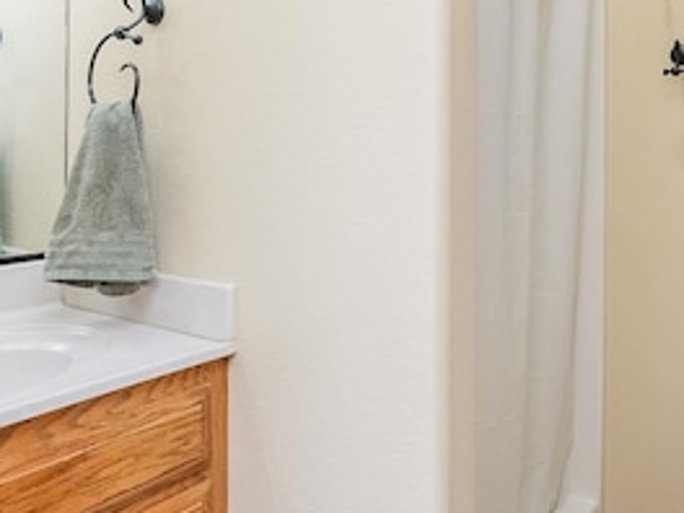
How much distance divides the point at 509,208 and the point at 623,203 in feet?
1.65

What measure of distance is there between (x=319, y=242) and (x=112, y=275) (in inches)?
16.2

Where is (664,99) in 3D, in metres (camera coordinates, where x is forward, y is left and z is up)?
(1.76, -0.88, 0.42)

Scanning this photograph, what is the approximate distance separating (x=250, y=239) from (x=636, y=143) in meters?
1.15

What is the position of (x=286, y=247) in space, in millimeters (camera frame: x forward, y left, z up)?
(1221, 85, 23)

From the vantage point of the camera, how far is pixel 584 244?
196 cm

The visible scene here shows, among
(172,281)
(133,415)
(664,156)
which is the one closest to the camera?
(133,415)

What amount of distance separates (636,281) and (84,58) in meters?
1.49

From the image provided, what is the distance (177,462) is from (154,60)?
72 cm

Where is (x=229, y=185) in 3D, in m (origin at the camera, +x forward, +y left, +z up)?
(1.29, 0.19, 0.13)

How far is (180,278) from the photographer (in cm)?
139

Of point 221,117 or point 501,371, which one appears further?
point 501,371

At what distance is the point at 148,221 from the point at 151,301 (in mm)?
163

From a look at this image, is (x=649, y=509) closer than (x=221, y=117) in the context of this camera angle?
No

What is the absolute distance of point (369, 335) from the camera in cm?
114

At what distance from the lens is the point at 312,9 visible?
1125mm

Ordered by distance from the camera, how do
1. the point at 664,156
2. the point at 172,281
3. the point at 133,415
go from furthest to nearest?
the point at 664,156, the point at 172,281, the point at 133,415

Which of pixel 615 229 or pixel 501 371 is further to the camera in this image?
pixel 615 229

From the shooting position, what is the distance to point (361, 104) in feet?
3.57

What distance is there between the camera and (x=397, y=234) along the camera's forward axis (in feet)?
3.55

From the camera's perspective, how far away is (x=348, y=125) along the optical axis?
111cm

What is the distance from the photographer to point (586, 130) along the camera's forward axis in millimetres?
1894

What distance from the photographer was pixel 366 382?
1.16 metres
